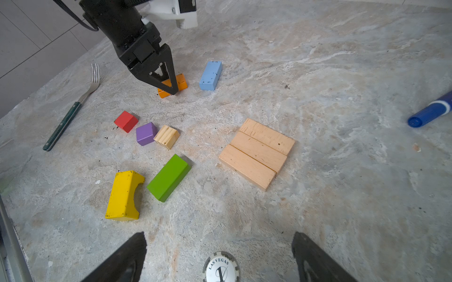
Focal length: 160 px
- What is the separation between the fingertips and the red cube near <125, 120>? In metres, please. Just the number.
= 0.281
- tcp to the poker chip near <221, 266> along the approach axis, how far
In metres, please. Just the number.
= 0.041
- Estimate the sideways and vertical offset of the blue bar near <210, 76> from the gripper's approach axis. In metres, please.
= left by 0.010, up by 0.072
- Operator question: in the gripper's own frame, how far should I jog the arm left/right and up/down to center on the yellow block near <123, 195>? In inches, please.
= left by 4.8, down by 2.2
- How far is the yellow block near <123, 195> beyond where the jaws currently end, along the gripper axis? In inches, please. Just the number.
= 4.0
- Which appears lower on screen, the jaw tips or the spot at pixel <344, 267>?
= the spot at pixel <344, 267>
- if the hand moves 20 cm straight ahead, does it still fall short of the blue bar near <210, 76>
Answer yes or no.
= yes
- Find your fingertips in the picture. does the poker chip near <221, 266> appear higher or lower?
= lower
